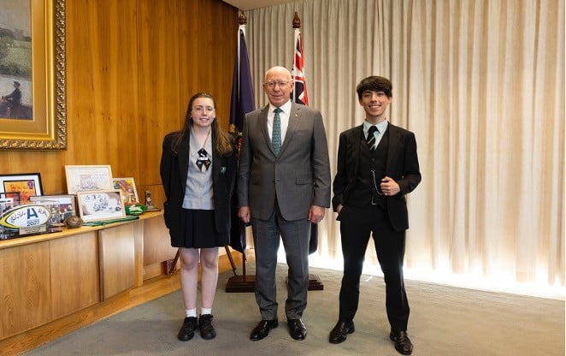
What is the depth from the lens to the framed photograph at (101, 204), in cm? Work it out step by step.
Edge pixels: (78, 206), (124, 206)
True span across the view ≈ 34.6 cm
Apparent span = 124 − 78 = 46 px
Focal length ≈ 410 px
Distance = focal length × true span / apparent span = 410 × 34.6 / 46 = 308.4 cm
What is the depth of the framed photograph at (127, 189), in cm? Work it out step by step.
Edge pixels: (126, 177), (126, 204)
True span across the view ≈ 22.9 cm
Apparent span = 204 − 177 = 27 px
Distance = focal length × true span / apparent span = 410 × 22.9 / 27 = 347.7 cm
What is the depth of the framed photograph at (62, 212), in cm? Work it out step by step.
Edge pixels: (30, 200), (75, 198)
True span across the view ≈ 31.7 cm
Apparent span = √((75 − 30)² + (200 − 198)²) = 45 px
Distance = focal length × true span / apparent span = 410 × 31.7 / 45 = 288.8 cm
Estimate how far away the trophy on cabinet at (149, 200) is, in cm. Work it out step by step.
Edge pixels: (145, 191), (157, 211)
True span across the view ≈ 20.7 cm
Apparent span = √((157 − 145)² + (211 − 191)²) = 23 px
Distance = focal length × true span / apparent span = 410 × 20.7 / 23 = 369.0 cm
